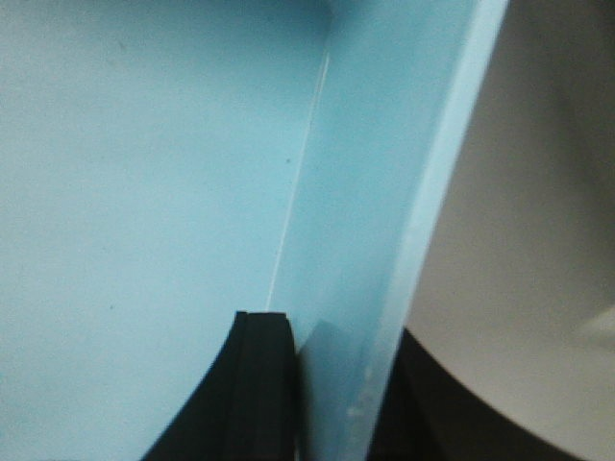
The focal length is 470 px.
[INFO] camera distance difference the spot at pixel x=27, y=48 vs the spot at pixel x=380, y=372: 7.1 cm.
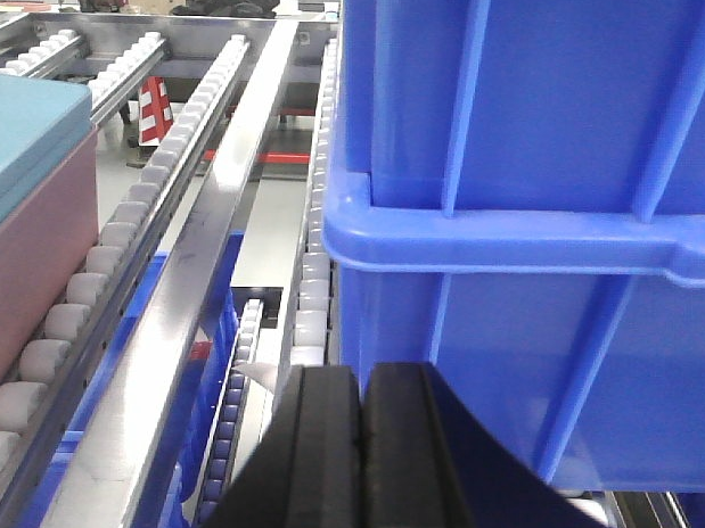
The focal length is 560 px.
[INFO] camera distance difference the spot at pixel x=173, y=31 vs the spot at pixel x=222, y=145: 33.9 cm.
